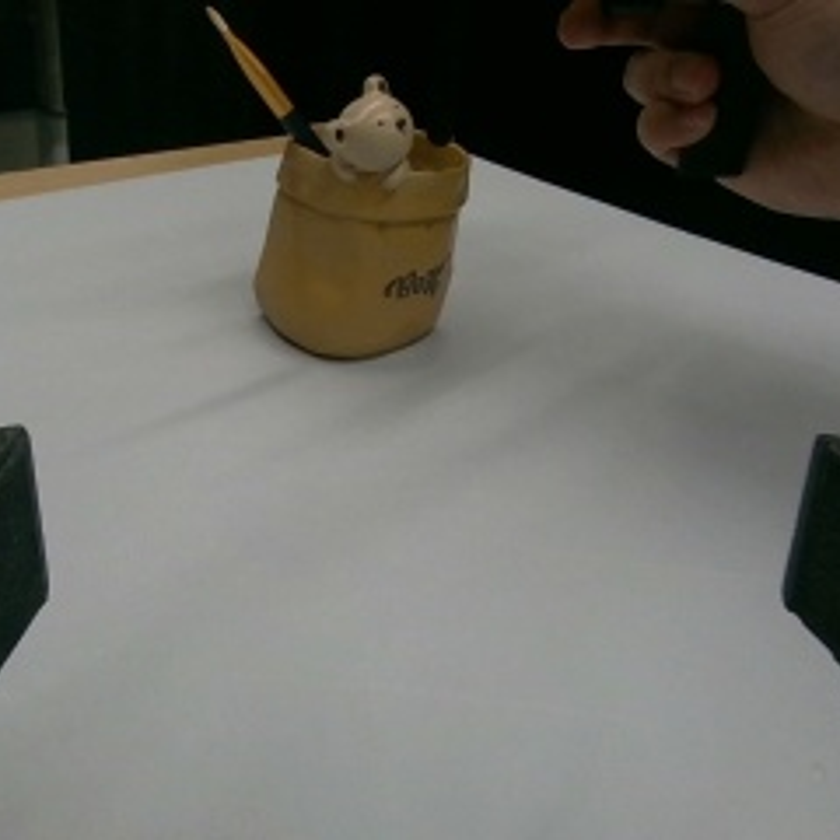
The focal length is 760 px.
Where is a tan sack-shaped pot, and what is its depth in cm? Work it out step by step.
Location: (355, 274)
Edge pixels: (272, 226), (448, 259)
Size in the image = sqrt((448 - 272)**2 + (259 - 226)**2) = 179 px
True size ~ 7.3 cm
Distance from the camera = focal length * true size / size in the image = 760 * 7.3 / 179 = 31.0 cm
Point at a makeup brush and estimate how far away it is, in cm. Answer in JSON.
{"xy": [250, 64], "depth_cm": 26.9}
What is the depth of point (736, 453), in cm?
30.0
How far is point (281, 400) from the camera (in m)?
0.29
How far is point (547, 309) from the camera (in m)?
0.39
